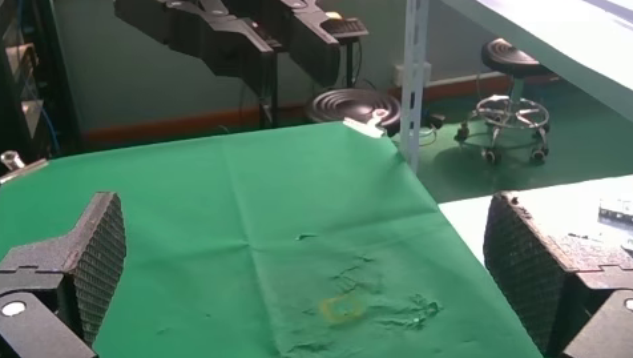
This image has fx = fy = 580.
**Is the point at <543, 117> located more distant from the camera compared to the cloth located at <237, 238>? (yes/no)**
yes

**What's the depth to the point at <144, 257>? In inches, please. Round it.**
about 27 inches

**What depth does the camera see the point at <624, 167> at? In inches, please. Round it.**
about 93 inches

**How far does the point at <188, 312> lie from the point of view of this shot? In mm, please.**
about 602 millimetres

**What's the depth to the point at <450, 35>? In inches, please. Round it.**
about 105 inches

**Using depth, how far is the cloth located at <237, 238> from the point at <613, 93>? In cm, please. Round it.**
about 43 centimetres

